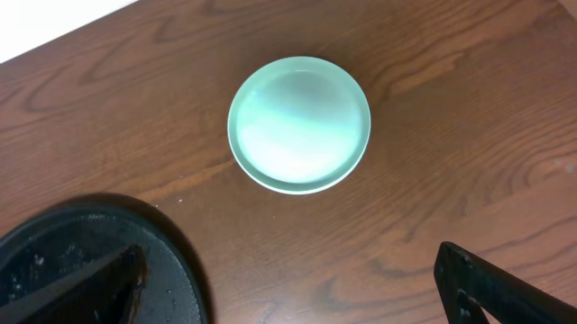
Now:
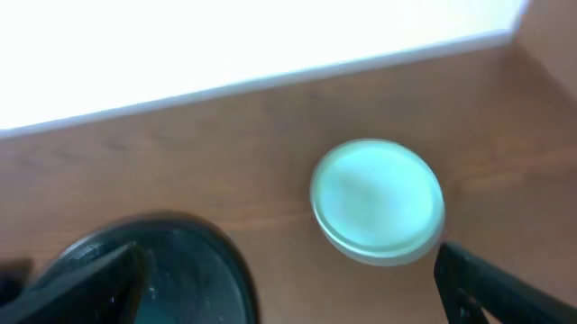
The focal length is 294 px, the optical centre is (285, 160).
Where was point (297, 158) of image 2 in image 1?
[208, 98]
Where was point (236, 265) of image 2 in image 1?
[168, 234]
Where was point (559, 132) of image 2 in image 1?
[491, 3]
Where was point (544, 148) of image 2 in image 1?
[475, 27]
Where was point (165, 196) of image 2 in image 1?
[70, 178]
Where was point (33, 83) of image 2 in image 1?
out of view
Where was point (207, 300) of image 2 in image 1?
[148, 276]
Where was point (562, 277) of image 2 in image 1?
[484, 169]
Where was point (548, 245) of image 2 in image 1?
[474, 139]
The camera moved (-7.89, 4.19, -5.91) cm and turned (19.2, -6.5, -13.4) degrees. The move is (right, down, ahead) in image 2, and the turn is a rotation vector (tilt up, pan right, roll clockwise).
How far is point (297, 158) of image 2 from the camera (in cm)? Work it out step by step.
Same point in image 1: (208, 98)
Lens distortion: small
With the camera's turn undone = (208, 98) rotated by (-19.2, 6.5, 13.4) degrees = (248, 185)
Shift in x = 248 - 297 = -49 px
Pixels from centre = 248 - 285 = -37 px
Depth = (focal length * move right - pixels from centre * move ahead) / shift = (294 * (-7.89) - (-37) * (-5.91)) / (-49) = (-2319.66 - 218.67) / (-49) = -2538.33 / (-49) = 51.8 cm
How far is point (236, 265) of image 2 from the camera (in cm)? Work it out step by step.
Same point in image 1: (168, 234)
Lens distortion: small
With the camera's turn undone = (168, 234) rotated by (-19.2, 6.5, 13.4) degrees = (165, 316)
Shift in x = 165 - 236 = -71 px
Pixels from centre = 165 - 285 = -120 px
Depth = (focal length * move right - pixels from centre * move ahead) / shift = (294 * (-7.89) - (-120) * (-5.91)) / (-71) = (-2319.66 - 709.2) / (-71) = -3028.86 / (-71) = 42.7 cm
